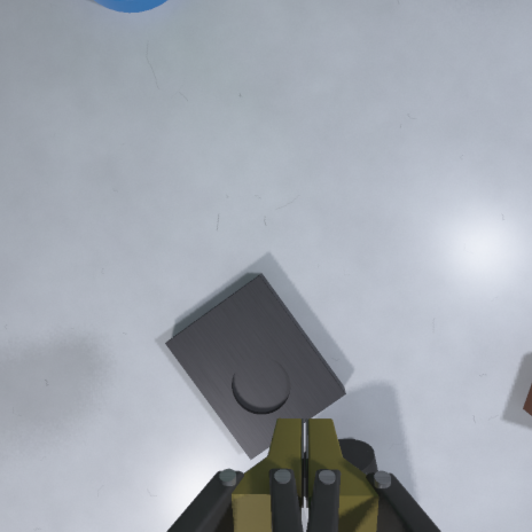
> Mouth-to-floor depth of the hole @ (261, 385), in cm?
0.4
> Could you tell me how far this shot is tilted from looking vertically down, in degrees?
7
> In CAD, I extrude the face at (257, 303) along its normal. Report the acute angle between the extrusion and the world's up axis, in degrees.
0
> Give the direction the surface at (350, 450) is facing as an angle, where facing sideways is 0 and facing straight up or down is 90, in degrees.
0
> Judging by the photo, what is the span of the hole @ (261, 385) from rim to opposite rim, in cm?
4.1
